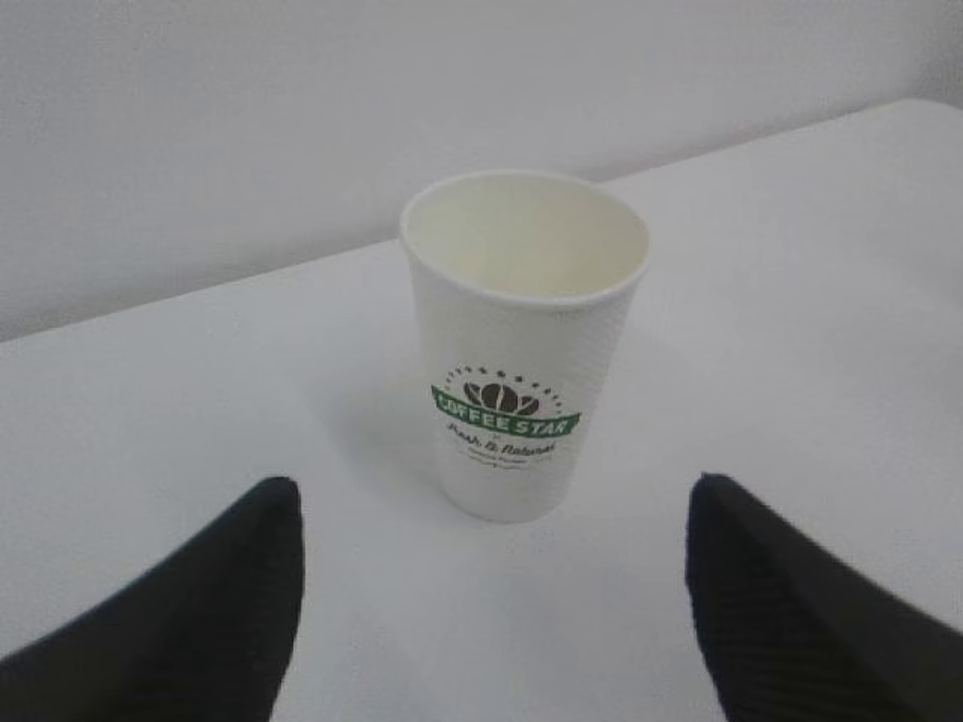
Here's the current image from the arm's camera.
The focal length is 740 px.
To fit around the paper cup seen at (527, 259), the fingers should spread 6.8 cm.
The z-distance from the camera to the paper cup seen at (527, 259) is 29.5 cm.
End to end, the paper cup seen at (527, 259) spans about 12.7 cm.
